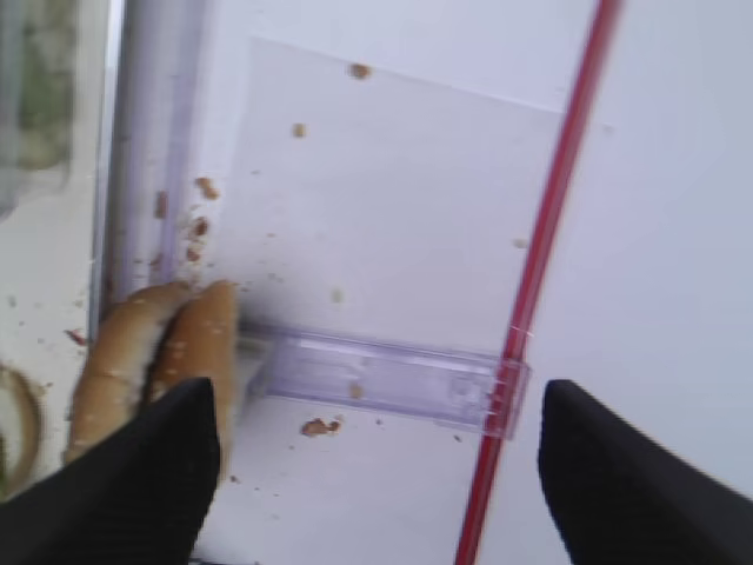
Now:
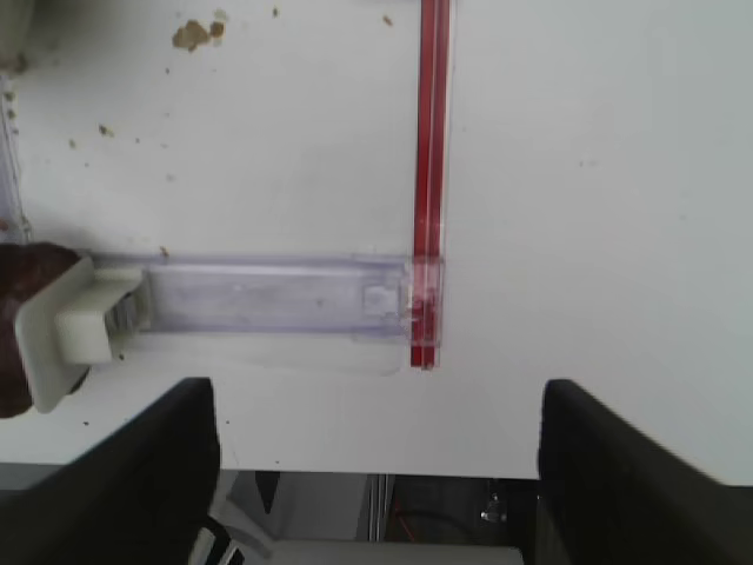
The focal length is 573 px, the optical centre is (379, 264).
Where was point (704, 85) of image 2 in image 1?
hidden
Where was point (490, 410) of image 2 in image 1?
out of view
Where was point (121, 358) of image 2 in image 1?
out of view
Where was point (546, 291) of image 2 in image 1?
out of view
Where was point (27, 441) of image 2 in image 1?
out of view
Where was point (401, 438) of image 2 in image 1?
out of view
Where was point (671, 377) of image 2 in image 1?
out of view
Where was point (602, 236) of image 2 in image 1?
out of view
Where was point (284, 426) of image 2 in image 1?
out of view
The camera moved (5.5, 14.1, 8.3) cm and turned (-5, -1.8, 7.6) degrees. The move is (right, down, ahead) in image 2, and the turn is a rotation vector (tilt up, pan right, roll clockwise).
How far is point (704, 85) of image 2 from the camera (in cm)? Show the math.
In image 1: hidden, so can't triangulate
Depth ≈ 20.5 cm
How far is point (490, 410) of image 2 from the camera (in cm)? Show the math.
In image 1: out of view, so can't triangulate
Depth ≈ 25.0 cm
